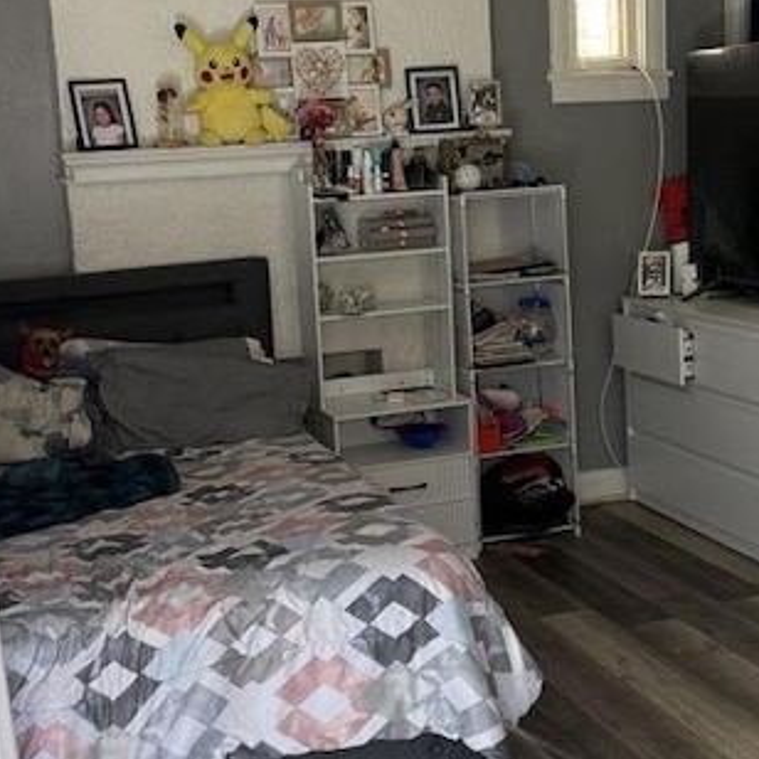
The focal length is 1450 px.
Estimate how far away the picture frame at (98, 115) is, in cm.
483.6
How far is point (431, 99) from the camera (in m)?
5.25
